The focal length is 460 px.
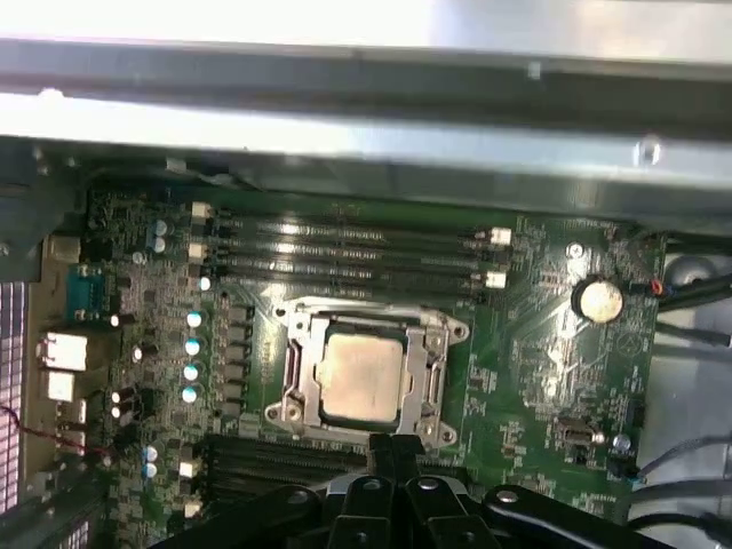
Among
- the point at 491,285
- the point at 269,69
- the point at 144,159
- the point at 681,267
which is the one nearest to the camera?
the point at 269,69

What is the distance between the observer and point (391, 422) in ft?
0.78

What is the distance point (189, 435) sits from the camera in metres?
0.25

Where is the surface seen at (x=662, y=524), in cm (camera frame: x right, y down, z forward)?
(15.6, 12.7, 23.5)

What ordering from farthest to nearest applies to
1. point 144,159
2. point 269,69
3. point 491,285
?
point 491,285, point 144,159, point 269,69

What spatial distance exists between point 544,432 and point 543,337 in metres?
0.05

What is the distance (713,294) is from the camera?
0.756ft

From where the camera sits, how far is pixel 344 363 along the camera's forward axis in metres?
0.23

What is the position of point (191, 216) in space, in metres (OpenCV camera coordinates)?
(-0.094, -0.035, 0.246)

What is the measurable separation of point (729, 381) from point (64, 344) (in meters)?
0.34

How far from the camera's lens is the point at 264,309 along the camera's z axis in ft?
0.80

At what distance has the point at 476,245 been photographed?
0.751 ft

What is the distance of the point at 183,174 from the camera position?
221 millimetres

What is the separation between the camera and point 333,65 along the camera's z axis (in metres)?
0.08

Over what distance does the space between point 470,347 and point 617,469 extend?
9.7 cm

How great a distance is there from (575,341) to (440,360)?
7.0cm

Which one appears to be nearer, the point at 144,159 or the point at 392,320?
the point at 144,159

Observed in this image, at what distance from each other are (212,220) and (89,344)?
8.9 centimetres

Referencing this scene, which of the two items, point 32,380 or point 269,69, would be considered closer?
point 269,69

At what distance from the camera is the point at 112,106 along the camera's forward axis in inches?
3.54

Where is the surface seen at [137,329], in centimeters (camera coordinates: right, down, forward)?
(-12.7, 2.7, 25.3)

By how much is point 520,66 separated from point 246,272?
0.19 metres
